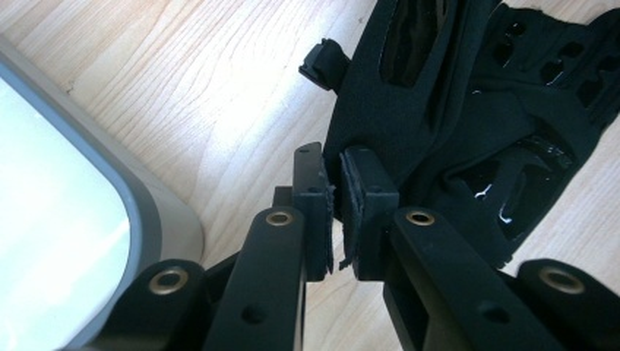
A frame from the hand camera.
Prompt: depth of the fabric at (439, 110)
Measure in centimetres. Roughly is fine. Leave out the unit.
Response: 11

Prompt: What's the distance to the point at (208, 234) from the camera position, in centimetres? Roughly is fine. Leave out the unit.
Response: 20

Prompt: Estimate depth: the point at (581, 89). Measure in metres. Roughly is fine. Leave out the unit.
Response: 0.18

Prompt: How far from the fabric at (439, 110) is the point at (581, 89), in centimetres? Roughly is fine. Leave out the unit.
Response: 14

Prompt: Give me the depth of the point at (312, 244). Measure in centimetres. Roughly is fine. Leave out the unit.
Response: 9

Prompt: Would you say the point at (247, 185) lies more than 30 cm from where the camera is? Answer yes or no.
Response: No.

